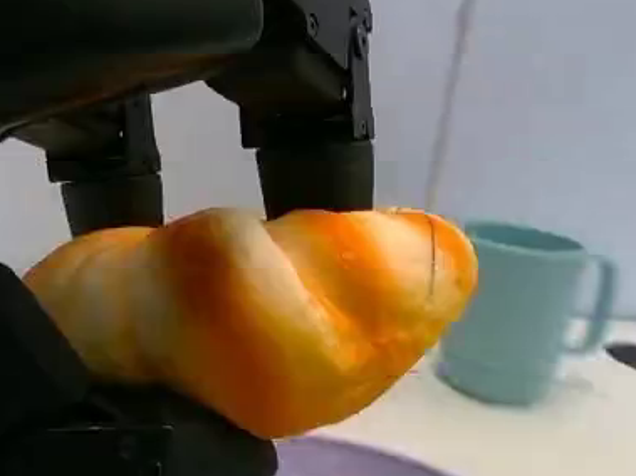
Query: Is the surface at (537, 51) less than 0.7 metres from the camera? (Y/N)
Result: Y.
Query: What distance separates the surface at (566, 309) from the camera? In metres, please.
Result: Looks like 0.38 metres.
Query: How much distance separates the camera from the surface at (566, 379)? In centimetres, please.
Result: 44 centimetres.
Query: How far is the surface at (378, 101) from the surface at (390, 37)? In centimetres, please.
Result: My estimate is 5 centimetres.
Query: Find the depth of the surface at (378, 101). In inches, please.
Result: Maybe 19 inches.
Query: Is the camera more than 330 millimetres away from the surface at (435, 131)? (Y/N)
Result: Y.
